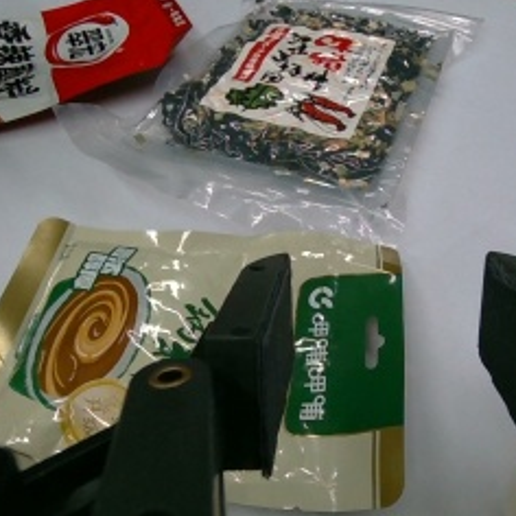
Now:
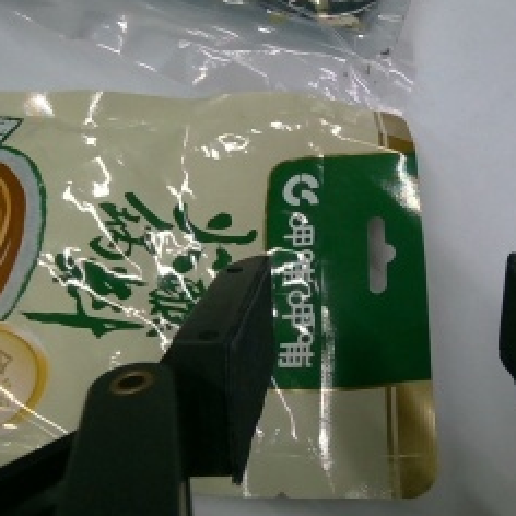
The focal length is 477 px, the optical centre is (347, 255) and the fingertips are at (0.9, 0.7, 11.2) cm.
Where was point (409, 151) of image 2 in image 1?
[398, 272]
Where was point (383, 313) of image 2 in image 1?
[373, 382]
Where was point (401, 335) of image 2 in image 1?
[385, 396]
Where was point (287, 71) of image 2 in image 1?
[316, 218]
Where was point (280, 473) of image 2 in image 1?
[297, 493]
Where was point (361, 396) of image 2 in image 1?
[355, 439]
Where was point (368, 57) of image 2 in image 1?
[371, 209]
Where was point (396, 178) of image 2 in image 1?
[388, 290]
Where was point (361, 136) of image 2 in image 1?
[365, 262]
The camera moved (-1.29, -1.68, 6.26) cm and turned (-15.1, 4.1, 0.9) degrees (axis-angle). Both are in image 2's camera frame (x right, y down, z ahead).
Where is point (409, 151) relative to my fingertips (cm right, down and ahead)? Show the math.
In image 1: (398, 272)
Lens distortion: small
Without the rotation = (398, 272) rotated by (15.1, -4.1, -0.9) degrees = (364, 144)
Disparity in x = 364 - 409 = -45 px
Pixels from centre = 364 - 347 = 17 px
Depth = (focal length * move right - pixels from centre * move ahead) / disparity = (477 * (-1.29) - 17 * 6.26) / (-45) = (-615.33 - 106.42) / (-45) = -721.75 / (-45) = 16.0 cm
Right of the camera = (x - centre x) * depth / focal length = (409 - 347) * 16.0 / 477 = 2.1 cm
Down from the camera = (y - centre y) * depth / focal length = (151 - 255) * 16.0 / 477 = -3.5 cm
Offset = (right, down, depth) - fingertips = (2.1, -3.5, 16.0) - (0.9, 0.7, 11.2) = (1.2, -4.2, 4.8) cm
Is that point where the fingertips would close? no
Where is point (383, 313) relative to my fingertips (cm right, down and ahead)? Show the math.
In image 1: (373, 382)
Lens distortion: small
Without the rotation = (373, 382) rotated by (15.1, -4.1, -0.9) degrees = (339, 253)
Disparity in y = 253 - 313 = -60 px
Pixels from centre = 253 - 255 = -2 px
Depth = (focal length * move down - pixels from centre * move ahead) / disparity = (477 * (-1.68) - (-2) * 6.26) / (-60) = (-801.36 - (-12.52)) / (-60) = -788.84 / (-60) = 13.1 cm
Right of the camera = (x - centre x) * depth / focal length = (383 - 347) * 13.1 / 477 = 1.0 cm
Down from the camera = (y - centre y) * depth / focal length = (313 - 255) * 13.1 / 477 = 1.6 cm
Offset = (right, down, depth) - fingertips = (1.0, 1.6, 13.1) - (0.9, 0.7, 11.2) = (0.1, 0.9, 1.9) cm
Is that point where the fingertips would close? maybe
